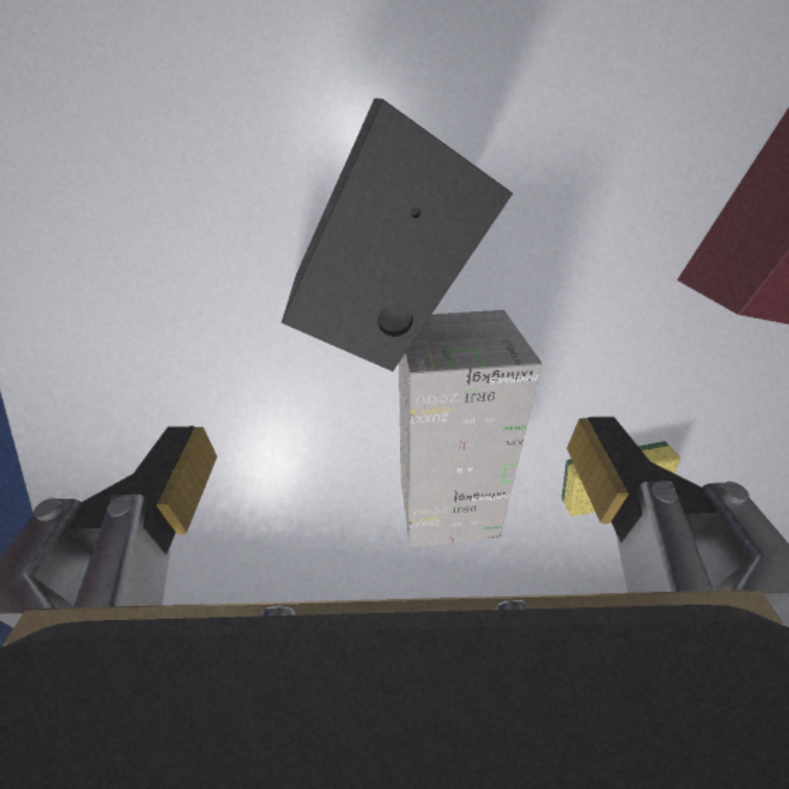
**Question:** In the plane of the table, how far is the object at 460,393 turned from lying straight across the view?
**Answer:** Approximately 89°.

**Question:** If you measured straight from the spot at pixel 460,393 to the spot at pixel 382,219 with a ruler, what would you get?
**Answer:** Approximately 115 mm.

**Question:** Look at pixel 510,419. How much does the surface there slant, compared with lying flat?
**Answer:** Approximately 0°.

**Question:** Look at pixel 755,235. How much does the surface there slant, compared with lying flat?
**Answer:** Approximately 90°.

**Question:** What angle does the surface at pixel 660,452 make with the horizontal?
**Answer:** Approximately 90°.

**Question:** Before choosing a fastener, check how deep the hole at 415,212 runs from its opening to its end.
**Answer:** Approximately 6 mm.

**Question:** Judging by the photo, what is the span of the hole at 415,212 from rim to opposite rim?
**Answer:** Approximately 5 mm.

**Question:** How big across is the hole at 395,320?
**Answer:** Approximately 20 mm.

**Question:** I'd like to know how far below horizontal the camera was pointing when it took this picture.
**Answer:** Approximately 53°.

